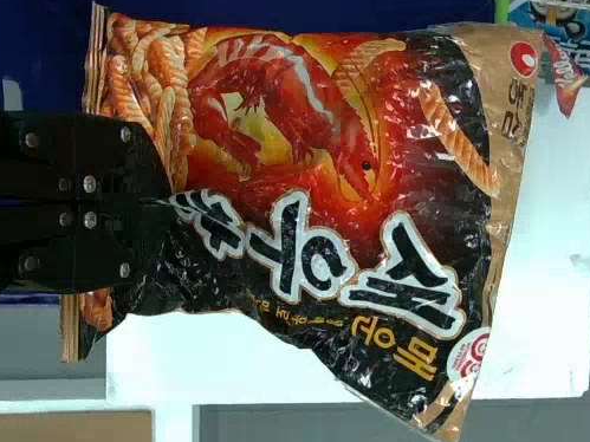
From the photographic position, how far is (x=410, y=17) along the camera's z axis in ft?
0.48

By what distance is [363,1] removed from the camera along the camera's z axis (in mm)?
137

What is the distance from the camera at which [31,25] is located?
14.0 centimetres

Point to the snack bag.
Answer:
(334,130)

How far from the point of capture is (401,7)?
14.0 cm
